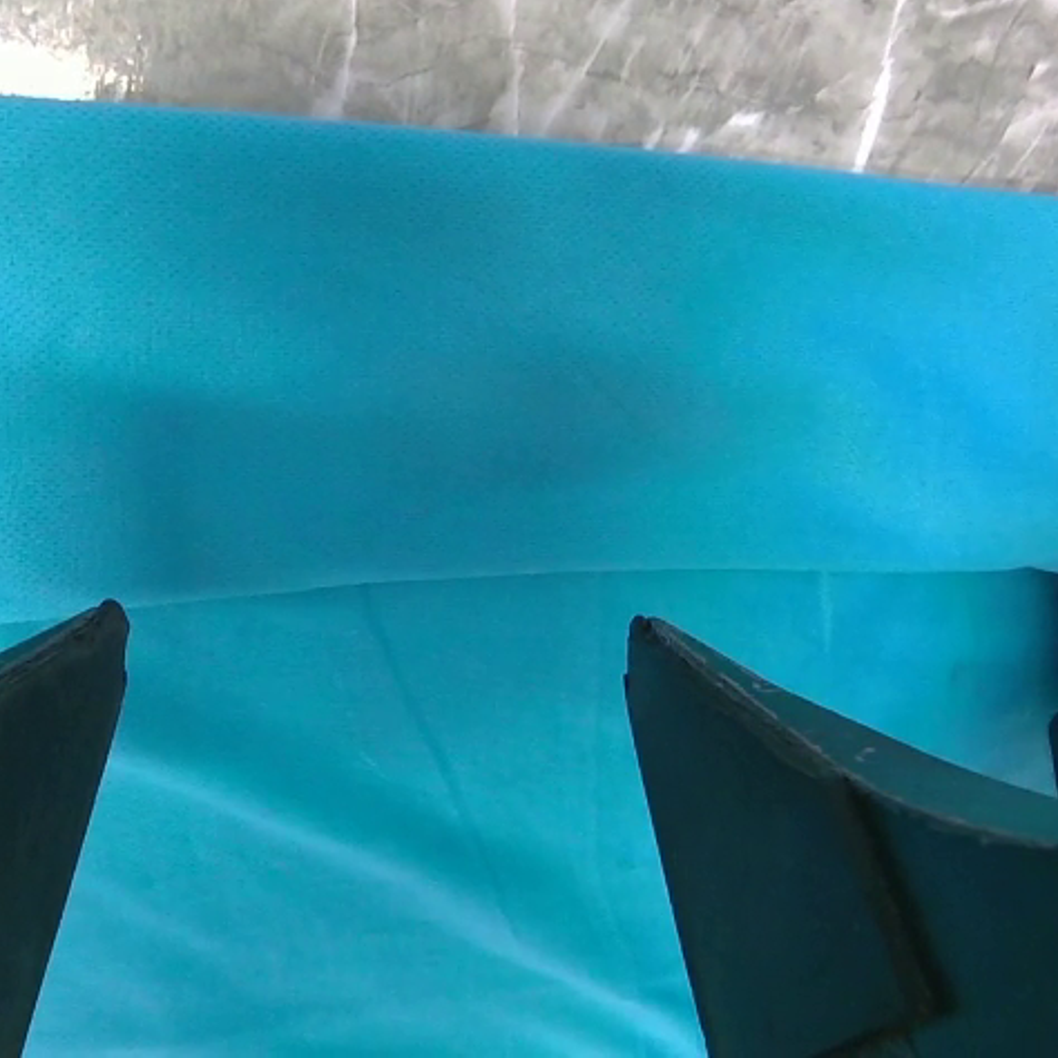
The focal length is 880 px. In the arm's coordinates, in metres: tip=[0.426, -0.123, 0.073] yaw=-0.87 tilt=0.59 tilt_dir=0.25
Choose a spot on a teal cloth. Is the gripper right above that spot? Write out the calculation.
Teal cloth: at (393, 411)
Going straight down, the gripper lands at: (317, 526)
Error right in the picture ≈ 0.017 m
Error up in the picture ≈ 0.026 m
Picture right, in the arm's axes = (cos(yaw), sin(yaw)) = (cos(-0.87), sin(-0.87)) = (0.645, -0.764)
Picture up, in the arm's axes = (-sin(yaw), cos(yaw)) = (0.764, 0.645)
Move = error right · picture right + error up · picture up = 0.017 · (0.645, -0.764) + 0.026 · (0.764, 0.645) = (0.031, 0.004) m
Target = tip + move = (0.426, -0.123) + (0.031, 0.004) = (0.457, -0.119) m
Distance to move = √(0.031² + 0.004²) = 0.031 m
Lined up (within 0.02 m)? 0.031 ≥ 0.02, so no
